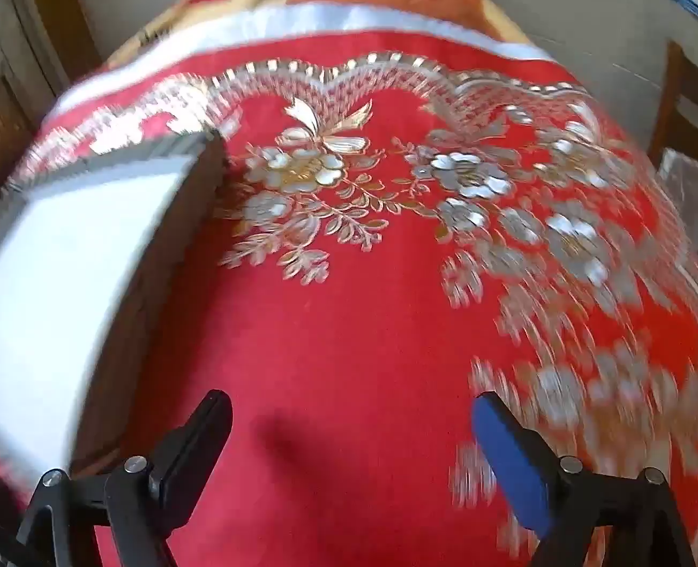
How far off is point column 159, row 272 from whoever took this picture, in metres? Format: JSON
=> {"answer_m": 0.144}
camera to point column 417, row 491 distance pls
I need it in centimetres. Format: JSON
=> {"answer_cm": 10.4}
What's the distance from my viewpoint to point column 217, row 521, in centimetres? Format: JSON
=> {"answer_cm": 9.9}
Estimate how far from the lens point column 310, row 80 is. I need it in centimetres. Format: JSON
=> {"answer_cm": 24.0}
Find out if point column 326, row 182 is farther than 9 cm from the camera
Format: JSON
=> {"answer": true}
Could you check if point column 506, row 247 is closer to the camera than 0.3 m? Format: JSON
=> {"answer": true}
